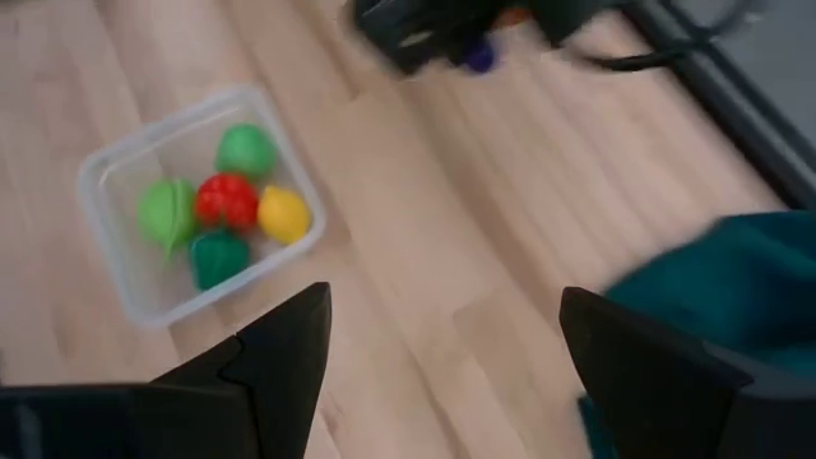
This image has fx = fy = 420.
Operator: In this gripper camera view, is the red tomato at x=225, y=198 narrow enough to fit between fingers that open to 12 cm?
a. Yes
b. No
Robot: a
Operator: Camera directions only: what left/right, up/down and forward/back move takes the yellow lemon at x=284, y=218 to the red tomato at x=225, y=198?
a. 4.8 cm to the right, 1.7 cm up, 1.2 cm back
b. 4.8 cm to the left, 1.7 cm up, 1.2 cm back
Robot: b
